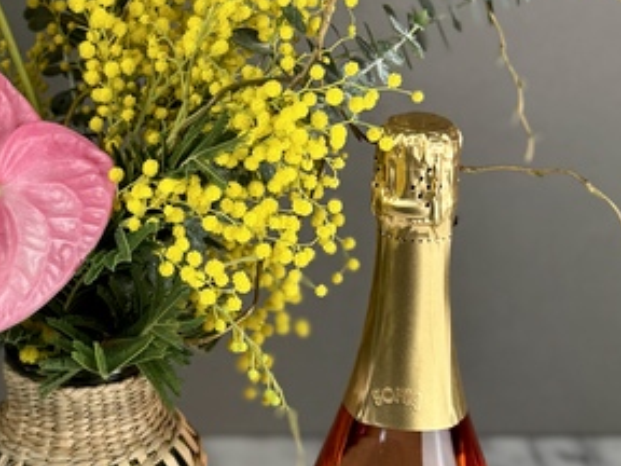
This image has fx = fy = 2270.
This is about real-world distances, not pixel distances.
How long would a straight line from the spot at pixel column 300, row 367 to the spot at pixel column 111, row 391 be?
30.4cm
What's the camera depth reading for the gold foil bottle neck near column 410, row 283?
97.0cm
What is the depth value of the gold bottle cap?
92.6cm
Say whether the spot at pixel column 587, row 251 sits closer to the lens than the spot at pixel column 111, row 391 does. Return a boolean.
False
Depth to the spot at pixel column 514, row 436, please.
130.7cm
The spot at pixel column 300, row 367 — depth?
128.5cm
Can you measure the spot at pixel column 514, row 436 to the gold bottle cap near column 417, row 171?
41.6cm
